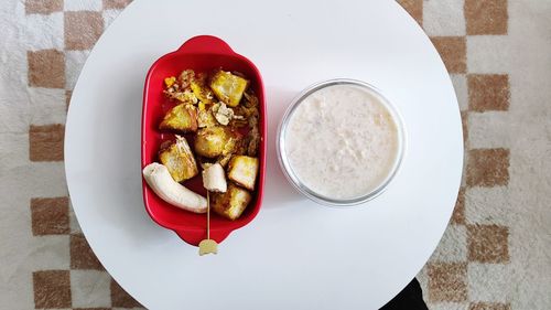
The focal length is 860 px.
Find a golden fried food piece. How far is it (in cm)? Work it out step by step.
Location: (179, 159)
Edge pixels: (168, 141), (190, 178)
Span in pixels = √((190 − 168)² + (178 − 141)²) = 43 px
Actual span ≈ 4.8 cm
Distance from the camera = focal length × actual span ÷ span in pixels = 860 × 4.8 ÷ 43 = 96.0 cm
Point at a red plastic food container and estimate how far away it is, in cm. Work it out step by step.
Location: (152, 137)
Edge pixels: (196, 38), (196, 245)
Span in pixels = 245 − 38 = 207 px
Actual span ≈ 23.3 cm
Distance from the camera = focal length × actual span ÷ span in pixels = 860 × 23.3 ÷ 207 = 96.8 cm
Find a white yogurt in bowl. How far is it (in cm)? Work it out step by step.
Location: (341, 142)
Edge pixels: (296, 188), (384, 97)
Span in pixels = √((384 − 296)² + (188 − 97)²) = 127 px
Actual span ≈ 14.0 cm
Distance from the camera = focal length × actual span ÷ span in pixels = 860 × 14.0 ÷ 127 = 94.8 cm
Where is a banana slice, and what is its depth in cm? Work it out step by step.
Location: (172, 189)
Edge pixels: (143, 168), (204, 212)
Span in pixels = √((204 − 143)² + (212 − 168)²) = 75 px
Actual span ≈ 8.3 cm
Distance from the camera = focal length × actual span ÷ span in pixels = 860 × 8.3 ÷ 75 = 95.2 cm
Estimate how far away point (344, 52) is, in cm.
100.4
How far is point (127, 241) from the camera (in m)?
1.008
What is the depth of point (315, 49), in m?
1.003
